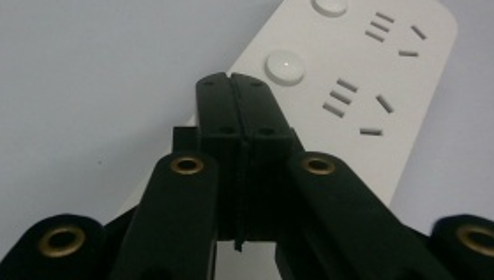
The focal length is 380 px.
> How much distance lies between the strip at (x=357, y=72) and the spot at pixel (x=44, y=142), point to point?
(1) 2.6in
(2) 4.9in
2
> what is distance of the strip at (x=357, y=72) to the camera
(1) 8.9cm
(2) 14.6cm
2
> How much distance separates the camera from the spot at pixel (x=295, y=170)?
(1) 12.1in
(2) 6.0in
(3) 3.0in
3
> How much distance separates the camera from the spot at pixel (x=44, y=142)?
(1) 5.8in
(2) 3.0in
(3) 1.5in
1
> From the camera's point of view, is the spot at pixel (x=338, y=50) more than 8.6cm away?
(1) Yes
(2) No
1
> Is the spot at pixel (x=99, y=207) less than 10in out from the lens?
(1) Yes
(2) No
1
